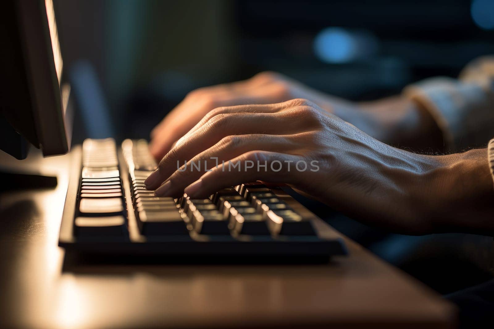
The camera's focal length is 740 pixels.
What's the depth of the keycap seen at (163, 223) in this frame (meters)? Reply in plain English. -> The distance from the camera to the keycap seen at (163, 223) is 0.423 m.
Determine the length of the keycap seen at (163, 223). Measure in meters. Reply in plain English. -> In the real world, the longest dimension of the keycap seen at (163, 223) is about 0.031 m.
